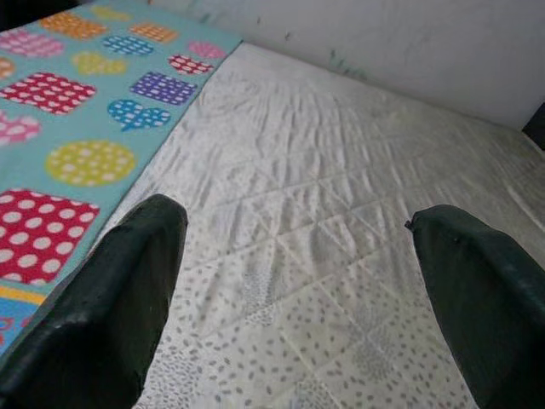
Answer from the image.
Question: What's the depth of the point at column 312, row 372 in this frame? Give it in centimeters.
Answer: 41.1 cm

Question: I need to know which of the point at column 31, row 216 and the point at column 513, row 201 is farther from the camera.
Answer: the point at column 513, row 201

Question: Give me the depth of the point at column 448, row 129. Give it in centimeters.
Answer: 121.8 cm

Question: Tell me the distance from the viewpoint to the point at column 219, row 99. Give it in centimeters.
Answer: 88.8 cm

Question: What's nearer the camera in this picture, the point at column 484, row 371 or the point at column 242, row 251?
Answer: the point at column 484, row 371

Question: Measure the point at column 312, row 372 to the point at column 219, row 99, straight line. Give it in centimeters.
Answer: 69.1 cm

Question: Distance, the point at column 448, row 129 to the point at column 31, row 216? Give it in centimeters.
Answer: 123.2 cm

